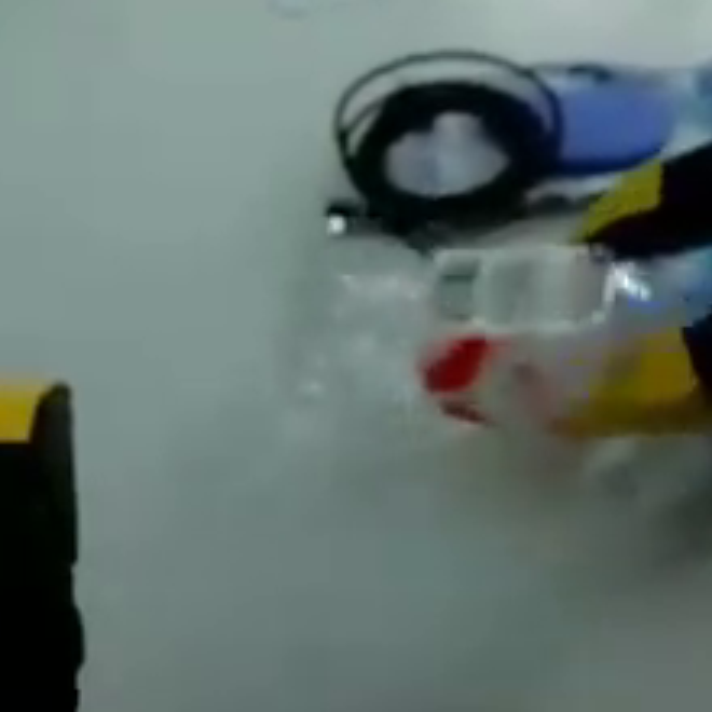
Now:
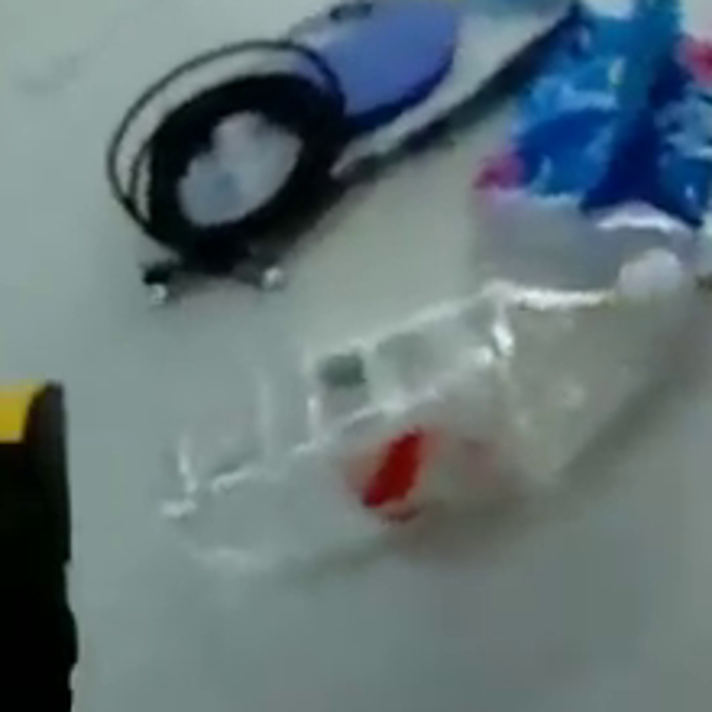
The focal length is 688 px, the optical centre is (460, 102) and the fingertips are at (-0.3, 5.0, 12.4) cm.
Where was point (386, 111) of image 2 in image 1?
[593, 166]
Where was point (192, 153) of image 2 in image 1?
[410, 127]
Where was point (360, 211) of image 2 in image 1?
[535, 237]
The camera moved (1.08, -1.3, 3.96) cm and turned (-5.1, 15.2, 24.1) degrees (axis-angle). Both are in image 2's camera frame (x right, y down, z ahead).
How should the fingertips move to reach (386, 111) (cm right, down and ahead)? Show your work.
Match in image 1: (593, 166)
Lens distortion: too large to triangulate
Estimated depth ≈ 32.0 cm
Right of the camera = (x - centre x) · depth / focal length = (386 - 460) · 32.0 / 688 = -3.4 cm
Down from the camera = (y - centre y) · depth / focal length = (111 - 102) · 32.0 / 688 = 0.4 cm
Offset = (right, down, depth) - fingertips = (-3.4, 0.4, 32.0) - (-0.3, 5.0, 12.4) = (-3.1, -4.6, 19.6) cm
Would closing now pinch that exact spot? no
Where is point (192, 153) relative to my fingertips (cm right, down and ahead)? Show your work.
Match in image 1: (410, 127)
Lens distortion: too large to triangulate
Estimated depth ≈ 32.1 cm
Right of the camera ≈ -13.2 cm
Down from the camera ≈ 2.6 cm
Offset = (right, down, depth) - fingertips = (-13.2, 2.6, 32.1) - (-0.3, 5.0, 12.4) = (-12.9, -2.4, 19.7) cm
Would closing now pinch that exact spot? no
